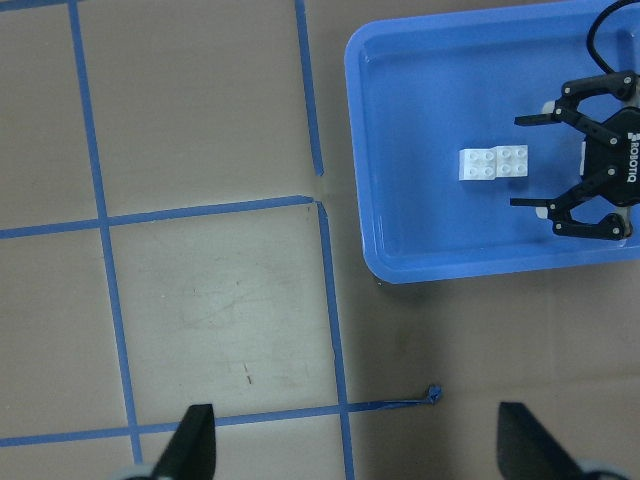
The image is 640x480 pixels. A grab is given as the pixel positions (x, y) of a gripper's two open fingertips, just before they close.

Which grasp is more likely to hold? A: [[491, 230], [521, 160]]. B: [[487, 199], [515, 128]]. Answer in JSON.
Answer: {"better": "B", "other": "finger_hits_object"}

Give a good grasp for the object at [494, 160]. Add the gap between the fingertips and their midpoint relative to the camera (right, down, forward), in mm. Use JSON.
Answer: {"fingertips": [[489, 138], [490, 190]], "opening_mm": 55, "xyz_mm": [178, -81, 496]}

